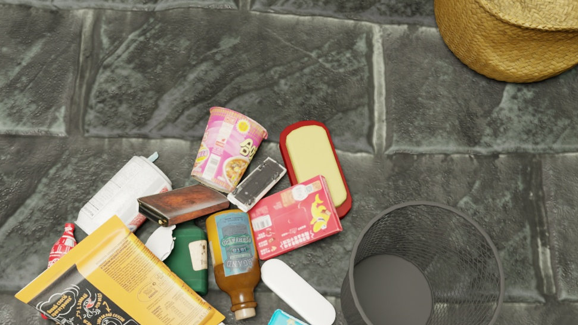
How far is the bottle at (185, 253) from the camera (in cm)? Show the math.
Opposite edges: (193, 220), (193, 289)
Real span ≈ 10.2 cm
Span in pixels = 289 - 220 = 69 px
Focal length ≈ 550 px
Depth = focal length · real span / span in pixels = 550 · 10.2 / 69 = 81.3 cm
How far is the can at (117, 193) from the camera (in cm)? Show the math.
Opposite edges: (81, 229), (157, 154)
Real span ≈ 15.9 cm
Span in pixels = √((157 - 81)² + (229 - 154)²) = 107 px
Depth = focal length · real span / span in pixels = 550 · 15.9 / 107 = 81.7 cm
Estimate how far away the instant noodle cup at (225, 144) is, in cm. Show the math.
Opposite edges: (242, 114), (211, 188)
Real span ≈ 12.4 cm
Span in pixels = √((242 - 211)² + (188 - 114)²) = 80 px
Depth = focal length · real span / span in pixels = 550 · 12.4 / 80 = 85.2 cm
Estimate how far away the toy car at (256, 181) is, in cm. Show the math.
Opposite edges: (235, 205), (277, 162)
Real span ≈ 9.2 cm
Span in pixels = √((277 - 235)² + (205 - 162)²) = 60 px
Depth = focal length · real span / span in pixels = 550 · 9.2 / 60 = 84.3 cm
